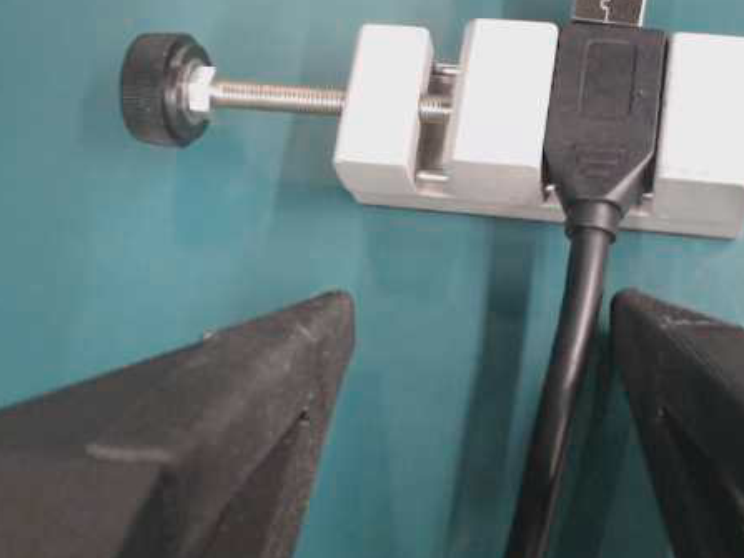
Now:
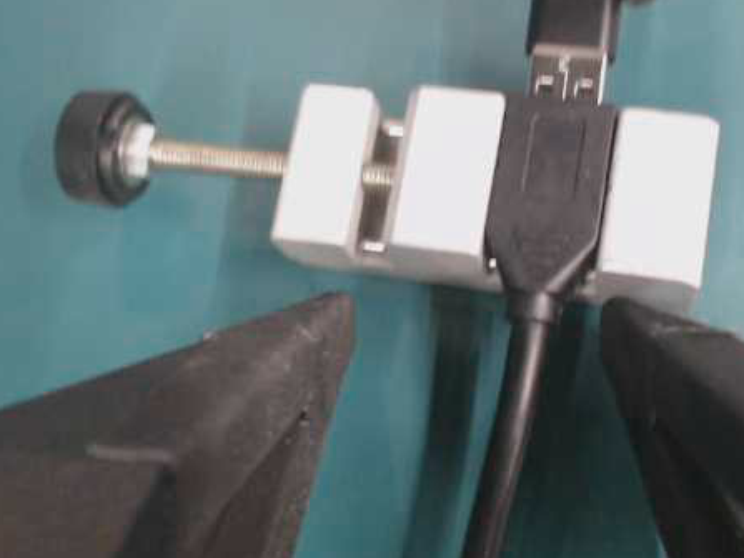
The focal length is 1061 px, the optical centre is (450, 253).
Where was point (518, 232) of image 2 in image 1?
[576, 148]
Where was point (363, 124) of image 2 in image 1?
[419, 57]
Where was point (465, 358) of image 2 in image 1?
[519, 285]
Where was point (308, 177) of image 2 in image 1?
[367, 107]
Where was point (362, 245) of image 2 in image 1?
[418, 175]
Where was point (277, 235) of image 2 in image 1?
[338, 160]
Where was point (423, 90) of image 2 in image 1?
[478, 22]
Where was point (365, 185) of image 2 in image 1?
[422, 115]
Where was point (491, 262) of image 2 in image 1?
[548, 185]
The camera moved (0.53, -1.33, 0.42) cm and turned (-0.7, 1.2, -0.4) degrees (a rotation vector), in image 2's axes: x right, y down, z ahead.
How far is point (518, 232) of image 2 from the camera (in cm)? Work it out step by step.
Match in image 1: (576, 148)
Lens distortion: small
Without the rotation = (576, 148) rotated by (0.7, -1.2, 0.4) degrees = (554, 136)
Parallax in y = 136 - 232 = -96 px
Pixels from centre = 136 - 253 = -117 px
Depth = (focal length * move down - pixels from centre * move ahead) / parallax = (1061 * (-1.33) - (-117) * 0.42) / (-96) = (-1411.13 - (-49.14)) / (-96) = -1361.99 / (-96) = 14.2 cm
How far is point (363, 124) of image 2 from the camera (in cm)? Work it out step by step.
Match in image 1: (419, 57)
Lens distortion: small
Without the rotation = (419, 57) rotated by (0.7, -1.2, 0.4) degrees = (398, 43)
Parallax in y = 43 - 124 = -81 px
Pixels from centre = 43 - 253 = -210 px
Depth = (focal length * move down - pixels from centre * move ahead) / parallax = (1061 * (-1.33) - (-210) * 0.42) / (-81) = (-1411.13 - (-88.2)) / (-81) = -1322.93 / (-81) = 16.3 cm
